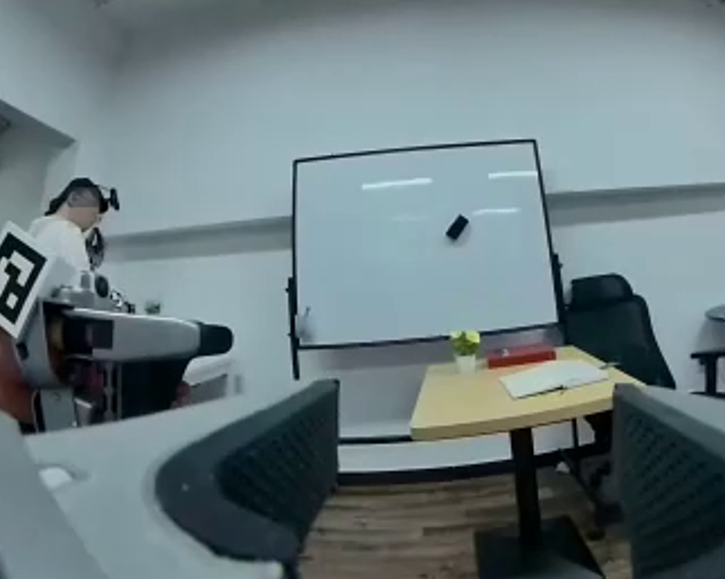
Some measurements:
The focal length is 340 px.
(1) Checking: how far is the whiteboard seen at (x=422, y=242) from the spot at pixel (x=692, y=46)?
Solution: roughly 2.38 meters
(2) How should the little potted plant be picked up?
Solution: Grip it gently by its white pot, keeping it upright and avoiding the yellow-green top.
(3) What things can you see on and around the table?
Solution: I can see a small potted plant, a red object, an open book, a black chair and a whiteboard.
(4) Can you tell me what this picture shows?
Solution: It shows a room seen from between two dark gripper fingers, with a whiteboard, a small wooden-topped table, a black chair, and a person in a cap standing on the left near some robotic equipment.
(5) Give the depth of the spot at pixel (x=505, y=316) relative to the camera.
Solution: roughly 1.43 meters
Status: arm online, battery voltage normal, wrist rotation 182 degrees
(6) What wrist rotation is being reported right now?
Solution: The reported wrist rotation is 182 degrees.
